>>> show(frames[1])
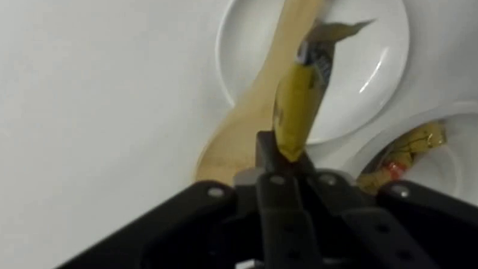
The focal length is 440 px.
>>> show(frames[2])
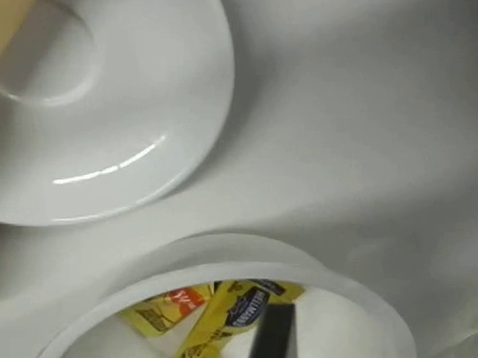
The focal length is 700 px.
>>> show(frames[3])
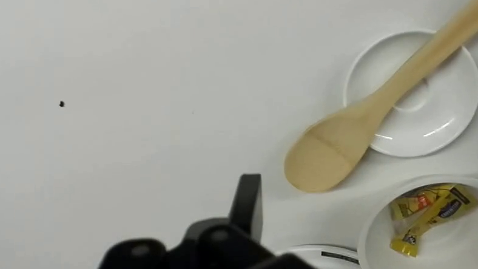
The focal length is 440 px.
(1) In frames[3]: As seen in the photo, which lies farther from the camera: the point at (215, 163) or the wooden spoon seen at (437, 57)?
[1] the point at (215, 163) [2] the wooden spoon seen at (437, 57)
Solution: 1
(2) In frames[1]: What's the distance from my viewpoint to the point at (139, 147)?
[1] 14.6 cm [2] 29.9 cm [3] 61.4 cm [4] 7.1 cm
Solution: 2
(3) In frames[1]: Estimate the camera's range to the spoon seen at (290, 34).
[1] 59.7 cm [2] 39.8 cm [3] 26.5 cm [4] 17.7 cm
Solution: 3
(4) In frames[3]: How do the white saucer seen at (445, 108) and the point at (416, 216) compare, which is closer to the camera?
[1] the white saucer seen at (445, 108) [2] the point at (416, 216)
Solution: 1
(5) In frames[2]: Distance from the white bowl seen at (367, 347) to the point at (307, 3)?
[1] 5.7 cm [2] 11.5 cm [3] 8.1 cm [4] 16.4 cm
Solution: 4
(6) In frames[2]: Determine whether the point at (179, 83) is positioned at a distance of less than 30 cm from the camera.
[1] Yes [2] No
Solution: 1
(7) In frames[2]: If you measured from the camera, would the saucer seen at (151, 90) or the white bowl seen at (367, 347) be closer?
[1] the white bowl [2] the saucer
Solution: 2
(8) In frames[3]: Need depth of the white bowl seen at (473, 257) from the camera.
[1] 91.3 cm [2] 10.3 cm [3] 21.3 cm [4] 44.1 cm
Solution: 4
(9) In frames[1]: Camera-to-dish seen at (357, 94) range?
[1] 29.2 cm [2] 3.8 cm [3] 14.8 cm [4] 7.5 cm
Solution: 1
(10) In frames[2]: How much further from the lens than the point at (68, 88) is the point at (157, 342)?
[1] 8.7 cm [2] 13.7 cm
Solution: 1
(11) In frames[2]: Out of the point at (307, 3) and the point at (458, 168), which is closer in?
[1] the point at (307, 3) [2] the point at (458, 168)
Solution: 1
